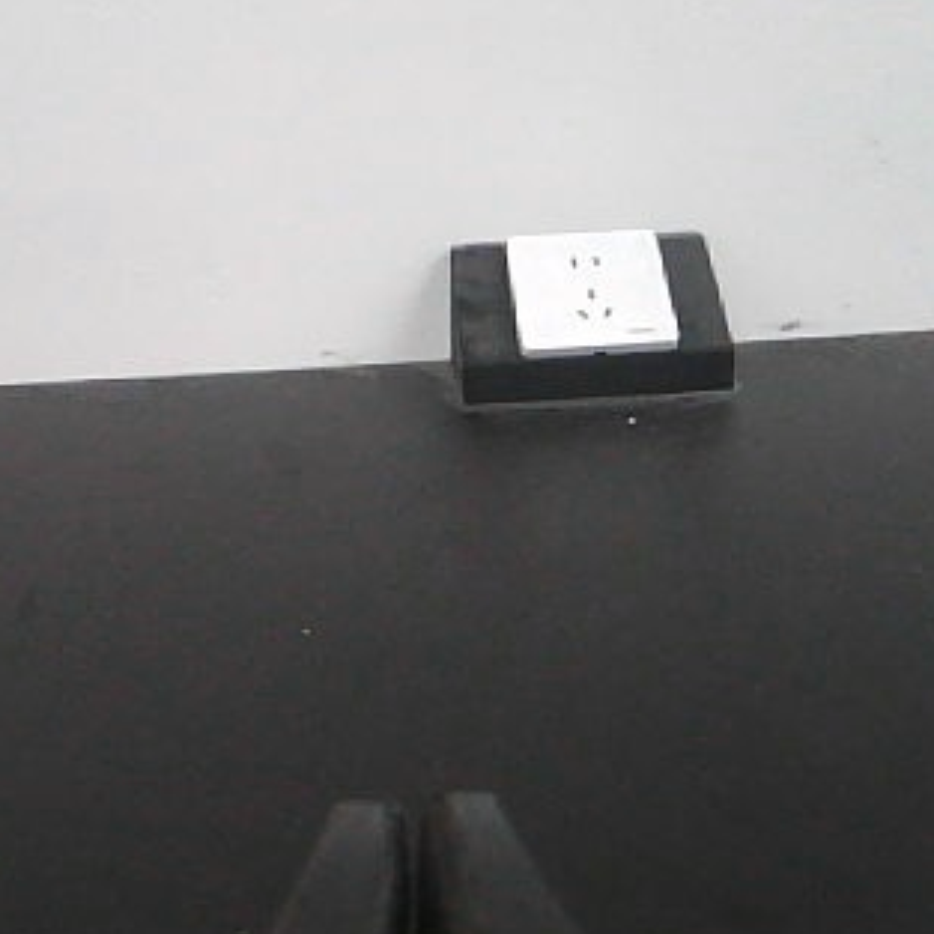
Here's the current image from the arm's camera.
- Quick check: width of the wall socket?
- 8.3 cm
